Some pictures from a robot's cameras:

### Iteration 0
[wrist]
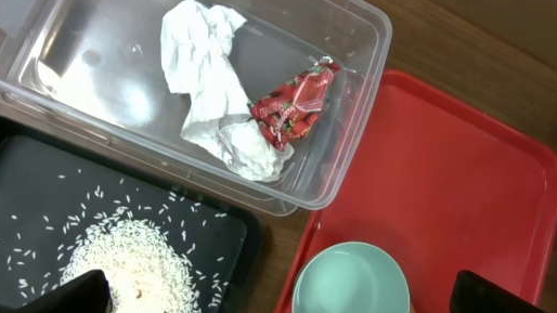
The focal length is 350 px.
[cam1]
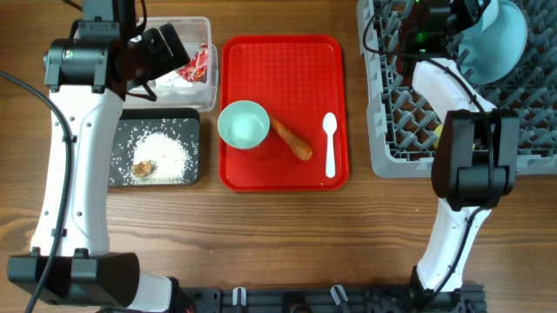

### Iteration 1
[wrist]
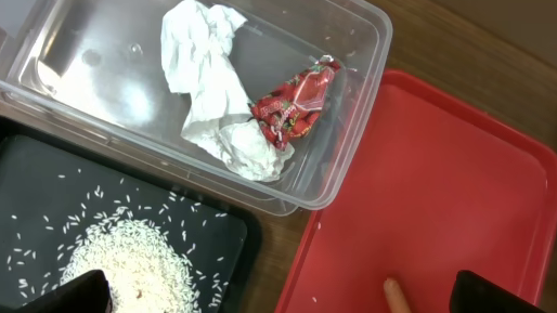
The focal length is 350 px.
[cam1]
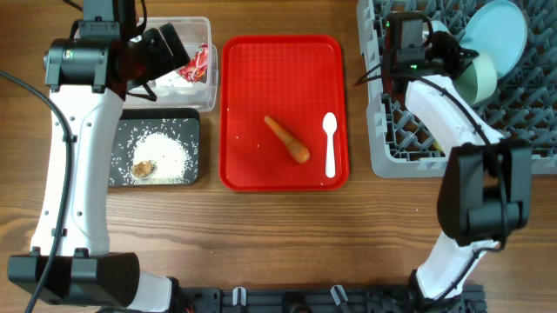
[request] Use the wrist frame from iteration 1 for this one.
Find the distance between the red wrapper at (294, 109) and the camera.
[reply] 35.8 centimeters
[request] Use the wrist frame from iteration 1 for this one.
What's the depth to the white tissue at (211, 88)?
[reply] 33.0 centimeters
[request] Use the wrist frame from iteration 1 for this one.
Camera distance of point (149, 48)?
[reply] 36.3 centimeters
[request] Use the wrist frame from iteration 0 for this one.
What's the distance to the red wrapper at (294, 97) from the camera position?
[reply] 36.5 centimeters
